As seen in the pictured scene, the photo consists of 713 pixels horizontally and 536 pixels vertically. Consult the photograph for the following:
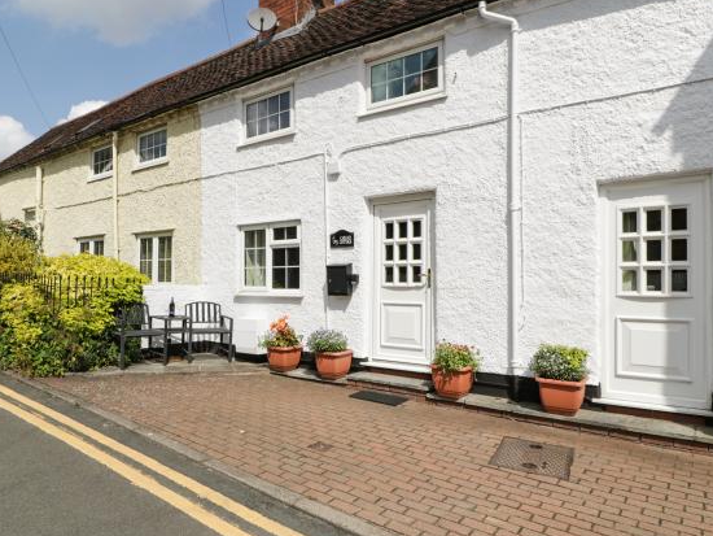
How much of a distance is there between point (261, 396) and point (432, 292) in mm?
2894

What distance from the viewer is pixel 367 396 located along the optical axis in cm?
708

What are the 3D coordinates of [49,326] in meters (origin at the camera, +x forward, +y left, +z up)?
(8.10, 5.01, -0.95)

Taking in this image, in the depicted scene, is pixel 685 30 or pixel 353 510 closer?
pixel 353 510

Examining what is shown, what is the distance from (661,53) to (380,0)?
5.59 metres

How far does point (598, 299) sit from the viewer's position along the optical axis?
6.06 m

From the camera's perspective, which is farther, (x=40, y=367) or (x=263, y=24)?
(x=263, y=24)

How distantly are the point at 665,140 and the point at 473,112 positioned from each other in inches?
95.1

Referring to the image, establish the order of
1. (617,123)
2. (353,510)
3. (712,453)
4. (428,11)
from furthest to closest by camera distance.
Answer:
(428,11), (617,123), (712,453), (353,510)

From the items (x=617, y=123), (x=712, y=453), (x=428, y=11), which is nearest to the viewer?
(x=712, y=453)

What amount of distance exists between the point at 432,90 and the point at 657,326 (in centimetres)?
442

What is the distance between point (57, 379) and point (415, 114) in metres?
6.86

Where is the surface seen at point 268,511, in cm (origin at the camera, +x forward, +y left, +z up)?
(372, 65, -181)

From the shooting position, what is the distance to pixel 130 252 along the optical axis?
42.1 feet

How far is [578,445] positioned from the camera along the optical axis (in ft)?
17.0

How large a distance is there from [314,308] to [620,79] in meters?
5.62

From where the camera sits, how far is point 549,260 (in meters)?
6.38

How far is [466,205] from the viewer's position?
706 centimetres

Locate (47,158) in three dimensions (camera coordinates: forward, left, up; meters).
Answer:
(16.13, 10.08, 3.55)

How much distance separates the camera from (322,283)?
28.5 feet

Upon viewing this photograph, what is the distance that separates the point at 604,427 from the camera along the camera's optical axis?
548 centimetres

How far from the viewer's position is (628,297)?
593 centimetres

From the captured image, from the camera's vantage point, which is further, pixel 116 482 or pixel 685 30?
pixel 685 30
